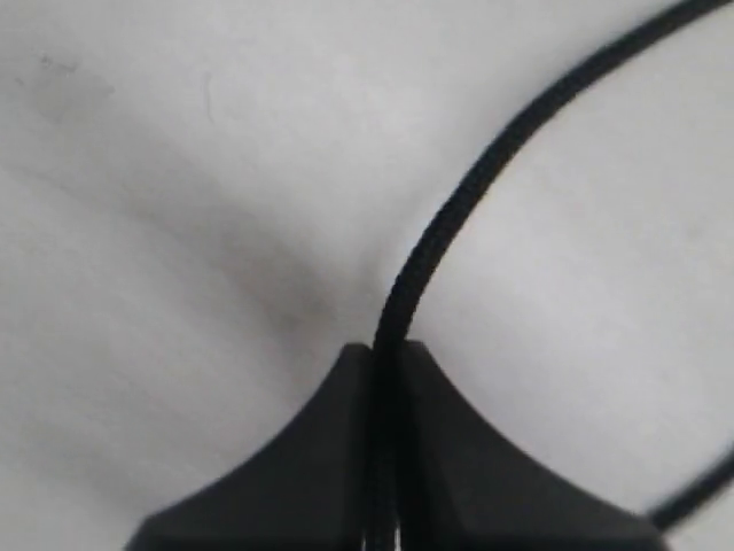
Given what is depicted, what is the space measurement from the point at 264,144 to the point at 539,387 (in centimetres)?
10.9

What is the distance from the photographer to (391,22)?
14.9 centimetres

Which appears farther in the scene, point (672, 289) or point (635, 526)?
point (672, 289)

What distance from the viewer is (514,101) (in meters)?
0.158

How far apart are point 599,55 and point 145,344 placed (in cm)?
14.8

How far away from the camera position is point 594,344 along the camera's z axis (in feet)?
0.571

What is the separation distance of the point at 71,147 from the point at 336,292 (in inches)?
3.07

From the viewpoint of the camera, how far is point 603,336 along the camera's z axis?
174 mm

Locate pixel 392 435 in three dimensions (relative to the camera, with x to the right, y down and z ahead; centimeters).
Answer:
(0.5, 3.7, 11.5)

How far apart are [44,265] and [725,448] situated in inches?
8.42

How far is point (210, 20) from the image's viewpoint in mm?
144

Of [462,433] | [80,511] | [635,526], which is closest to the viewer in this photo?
[635,526]

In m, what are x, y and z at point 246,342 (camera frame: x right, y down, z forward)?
(-0.034, 0.025, 0.159)

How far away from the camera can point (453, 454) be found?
0.240ft

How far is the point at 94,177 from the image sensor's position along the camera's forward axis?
0.482ft

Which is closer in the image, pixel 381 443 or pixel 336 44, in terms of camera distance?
pixel 381 443

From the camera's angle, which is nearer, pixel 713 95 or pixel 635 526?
pixel 635 526

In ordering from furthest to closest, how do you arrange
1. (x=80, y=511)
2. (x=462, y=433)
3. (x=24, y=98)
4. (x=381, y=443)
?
(x=80, y=511), (x=24, y=98), (x=381, y=443), (x=462, y=433)

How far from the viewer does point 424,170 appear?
0.518 ft

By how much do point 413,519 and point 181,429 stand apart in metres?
0.099

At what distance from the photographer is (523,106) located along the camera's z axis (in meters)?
0.158

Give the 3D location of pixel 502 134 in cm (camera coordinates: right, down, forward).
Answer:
(3.8, -3.3, 15.7)
